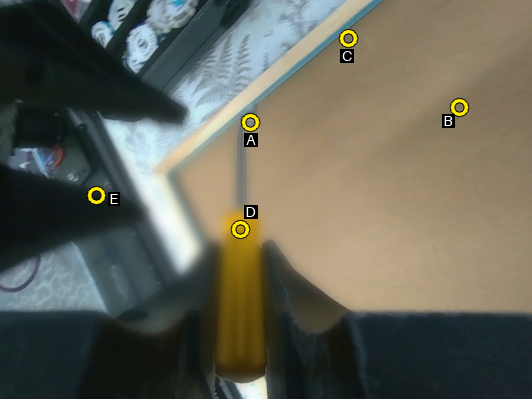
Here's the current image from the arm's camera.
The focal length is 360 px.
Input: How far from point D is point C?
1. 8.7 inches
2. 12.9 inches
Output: 1.
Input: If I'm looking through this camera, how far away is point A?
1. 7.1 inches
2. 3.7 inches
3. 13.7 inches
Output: 3.
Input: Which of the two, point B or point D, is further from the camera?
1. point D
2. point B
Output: 2.
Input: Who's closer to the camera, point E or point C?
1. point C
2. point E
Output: 2.
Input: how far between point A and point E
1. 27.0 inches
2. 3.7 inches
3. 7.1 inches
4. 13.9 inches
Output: 3.
